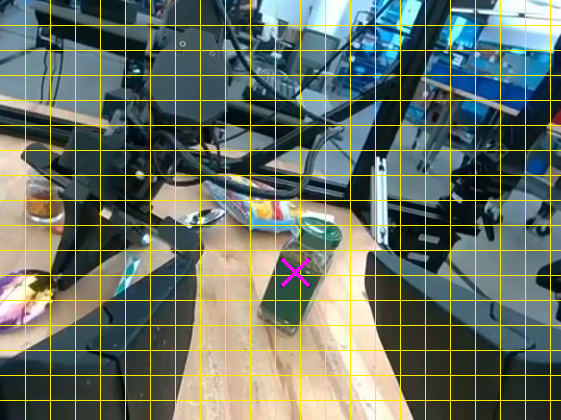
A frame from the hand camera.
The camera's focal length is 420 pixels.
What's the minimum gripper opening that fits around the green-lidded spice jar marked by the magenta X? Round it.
4 cm

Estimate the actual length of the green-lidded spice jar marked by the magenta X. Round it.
11 cm

